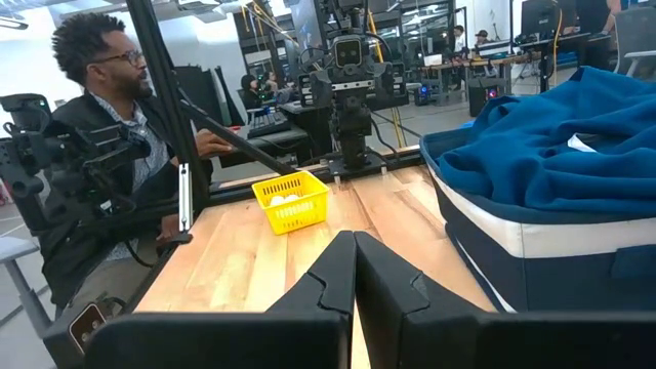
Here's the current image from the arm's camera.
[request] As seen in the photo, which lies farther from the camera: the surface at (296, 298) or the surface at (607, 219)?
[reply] surface at (607, 219)
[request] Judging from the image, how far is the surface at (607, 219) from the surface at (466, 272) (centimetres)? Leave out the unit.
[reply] 19.6
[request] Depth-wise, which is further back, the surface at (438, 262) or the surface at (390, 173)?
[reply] surface at (390, 173)
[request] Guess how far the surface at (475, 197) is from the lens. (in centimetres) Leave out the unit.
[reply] 24.6
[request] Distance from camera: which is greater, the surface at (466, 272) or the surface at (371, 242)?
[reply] surface at (466, 272)
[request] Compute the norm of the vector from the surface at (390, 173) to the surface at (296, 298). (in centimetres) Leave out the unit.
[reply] 69.9
